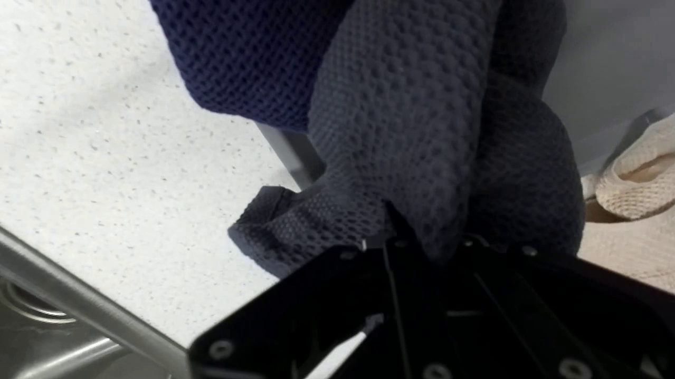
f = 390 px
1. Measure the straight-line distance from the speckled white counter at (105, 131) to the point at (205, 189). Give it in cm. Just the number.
7.2
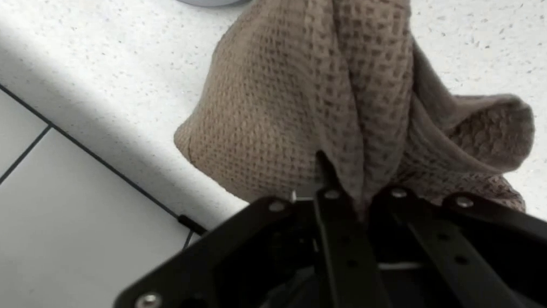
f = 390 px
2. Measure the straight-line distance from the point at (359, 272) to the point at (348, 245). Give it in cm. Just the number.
1.0
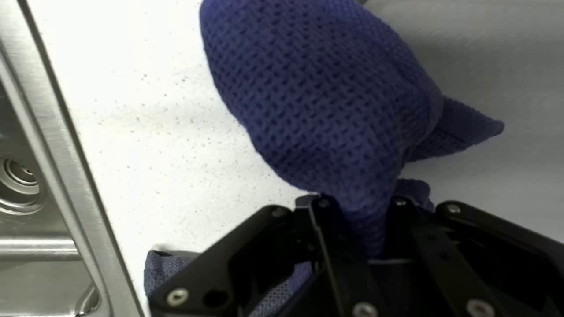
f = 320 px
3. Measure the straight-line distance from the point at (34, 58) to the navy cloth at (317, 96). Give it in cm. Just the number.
26.0
